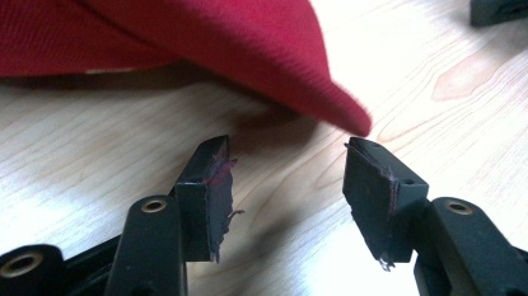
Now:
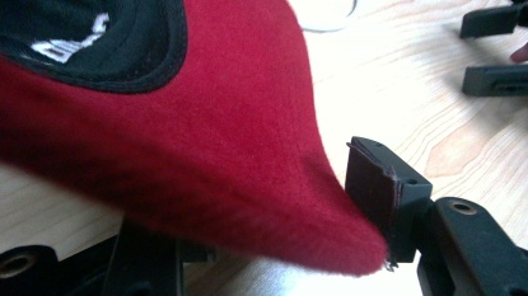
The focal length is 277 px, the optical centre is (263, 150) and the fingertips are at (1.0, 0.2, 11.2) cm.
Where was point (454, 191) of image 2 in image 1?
[463, 111]
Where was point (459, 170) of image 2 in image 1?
[469, 93]
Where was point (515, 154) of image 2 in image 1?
out of view
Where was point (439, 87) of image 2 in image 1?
[445, 24]
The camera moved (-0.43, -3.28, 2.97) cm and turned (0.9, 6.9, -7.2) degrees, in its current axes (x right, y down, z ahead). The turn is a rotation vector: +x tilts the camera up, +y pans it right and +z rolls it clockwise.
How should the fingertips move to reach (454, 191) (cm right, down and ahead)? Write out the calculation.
In image 1: (463, 111)
Lens distortion: small
With the camera's turn undone = (463, 111) rotated by (-0.9, -6.9, 7.2) degrees = (419, 140)
Parallax in y = 140 - 191 = -51 px
Pixels from centre = 140 - 150 = -10 px
Depth = (focal length * move down - pixels from centre * move ahead) / parallax = (277 * (-3.28) - (-10) * 2.97) / (-51) = (-908.56 - (-29.7)) / (-51) = -878.86 / (-51) = 17.2 cm
Right of the camera: about 12.0 cm
Down from the camera: about 2.6 cm
From the fingertips = (right, down, depth) - fingertips = (12.0, 2.6, 17.2) - (1.0, 0.2, 11.2) = (11.0, 2.4, 6.0) cm
If I closed now, would that point be between the fingertips? no
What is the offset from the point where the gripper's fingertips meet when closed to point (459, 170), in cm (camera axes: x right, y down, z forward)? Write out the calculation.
In image 1: (469, 93)
Lens distortion: small
With the camera's turn undone = (469, 93) rotated by (-0.9, -6.9, 7.2) degrees = (426, 124)
Parallax in y = 124 - 170 = -46 px
Pixels from centre = 124 - 150 = -26 px
Depth = (focal length * move down - pixels from centre * move ahead) / parallax = (277 * (-3.28) - (-26) * 2.97) / (-46) = (-908.56 - (-77.22)) / (-46) = -831.34 / (-46) = 18.1 cm
Right of the camera: about 13.0 cm
Down from the camera: about 1.4 cm
From the fingertips = (right, down, depth) - fingertips = (13.0, 1.4, 18.1) - (1.0, 0.2, 11.2) = (12.0, 1.2, 6.9) cm
If I closed now, would that point be between the fingertips? no
